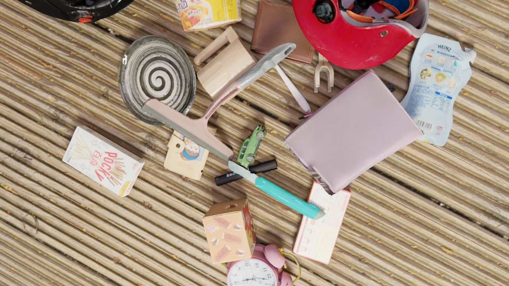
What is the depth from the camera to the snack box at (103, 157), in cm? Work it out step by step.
Edge pixels: (70, 141), (135, 180)
Real span parallel to the image plane: about 15.9 cm
Span in the image = sqrt((135 - 70)^2 + (180 - 141)^2) = 76 px
Focal length: about 360 px
Distance = focal length * real span / span in the image = 360 * 15.9 / 76 = 75.3 cm
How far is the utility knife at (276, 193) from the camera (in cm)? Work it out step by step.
Edge pixels: (228, 165), (322, 217)
Real span parallel to the image plane: about 21.1 cm
Span in the image = sqrt((322 - 228)^2 + (217 - 165)^2) = 107 px
Distance = focal length * real span / span in the image = 360 * 21.1 / 107 = 71.0 cm
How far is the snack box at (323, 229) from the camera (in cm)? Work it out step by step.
Edge pixels: (342, 189), (319, 262)
Real span parallel to the image plane: about 15.3 cm
Span in the image = sqrt((342 - 319)^2 + (262 - 189)^2) = 77 px
Distance = focal length * real span / span in the image = 360 * 15.3 / 77 = 71.5 cm
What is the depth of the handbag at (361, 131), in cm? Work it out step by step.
Edge pixels: (308, 171), (398, 101)
Real span parallel to the image plane: about 20.6 cm
Span in the image = sqrt((398 - 308)^2 + (171 - 101)^2) = 114 px
Distance = focal length * real span / span in the image = 360 * 20.6 / 114 = 65.1 cm
